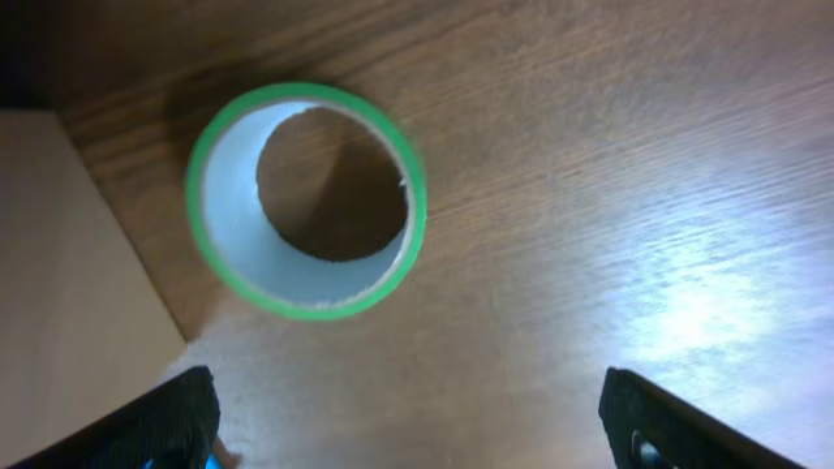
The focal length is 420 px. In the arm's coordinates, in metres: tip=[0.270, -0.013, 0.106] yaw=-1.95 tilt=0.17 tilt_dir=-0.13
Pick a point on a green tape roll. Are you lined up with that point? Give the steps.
Green tape roll: at (302, 287)
Going straight down, the gripper lands at: (424, 240)
Gap right in the image: about -0.052 m
Gap up in the image: about -0.012 m
Image right, in the arm's axes = (cos(yaw), sin(yaw)) = (cos(-1.95), sin(-1.95)) = (-0.370, -0.929)
Image up, in the arm's axes = (-sin(yaw), cos(yaw)) = (0.929, -0.370)
Move = gap right * image right + gap up * image up = -0.052 * (-0.370, -0.929) + (-0.012) * (0.929, -0.370) = (0.008, 0.053) m
New position = tip + move = (0.270, -0.013) + (0.008, 0.053) = (0.278, 0.040) m
Length of the move = sqrt(0.008^2 + 0.053^2) = 0.054 m
Lined up (within 0.02 m)? 0.054 >= 0.02, so no
